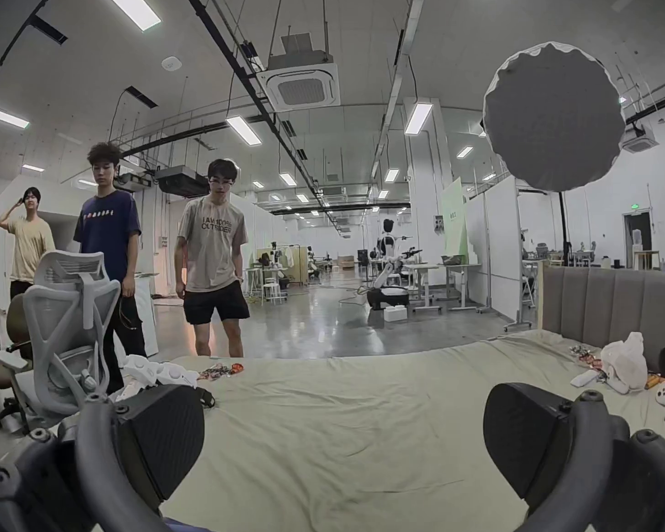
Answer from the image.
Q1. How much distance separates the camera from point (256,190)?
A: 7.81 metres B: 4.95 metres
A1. A

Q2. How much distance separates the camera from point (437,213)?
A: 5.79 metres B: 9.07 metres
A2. A

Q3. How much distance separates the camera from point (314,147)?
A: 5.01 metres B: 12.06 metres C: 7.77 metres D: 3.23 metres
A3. C

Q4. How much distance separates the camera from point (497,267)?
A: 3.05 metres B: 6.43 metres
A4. A

